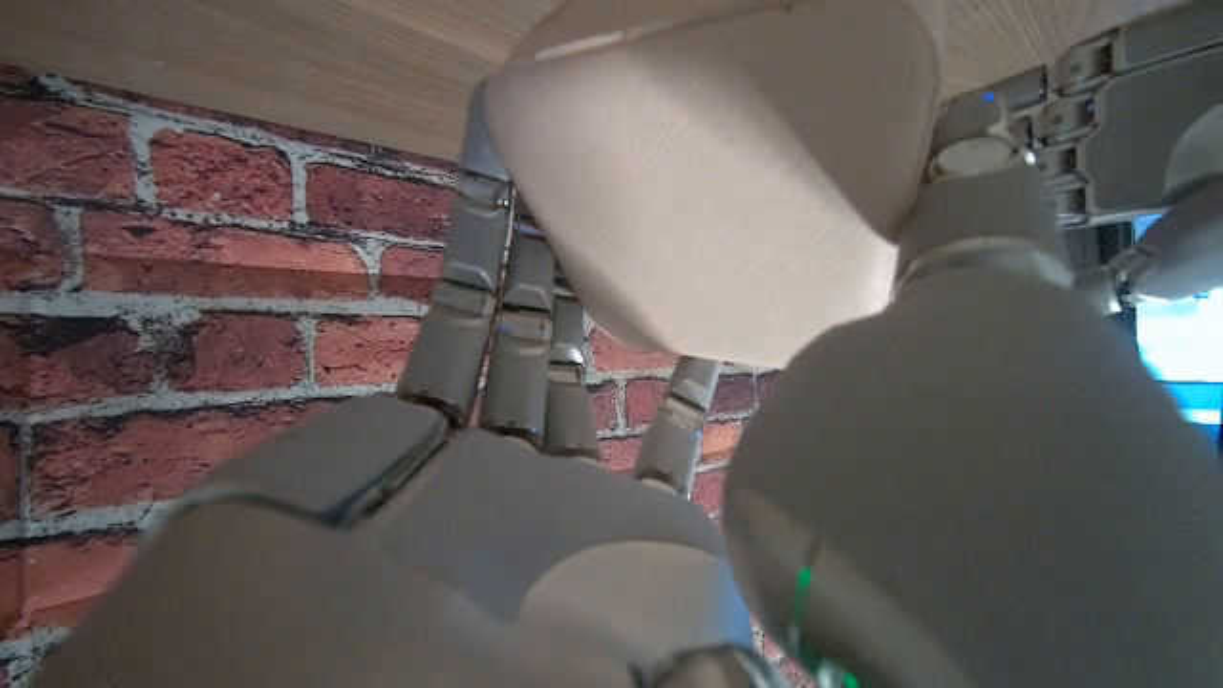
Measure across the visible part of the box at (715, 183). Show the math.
Physical span ≈ 8.8 cm
Edge pixels: (514, 183), (918, 183)
Span in pixels = 918 − 514 = 404 px
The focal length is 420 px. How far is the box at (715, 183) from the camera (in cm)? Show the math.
Depth = focal length × physical span / span in pixels = 420 × 8.8 / 404 = 9.1 cm
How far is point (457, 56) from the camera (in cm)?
30.0
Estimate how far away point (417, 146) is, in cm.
41.3
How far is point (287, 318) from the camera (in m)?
0.367
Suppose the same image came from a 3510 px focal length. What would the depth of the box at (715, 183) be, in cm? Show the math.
Depth = focal length × physical span / span in pixels = 3510 × 8.8 / 404 = 76.5 cm
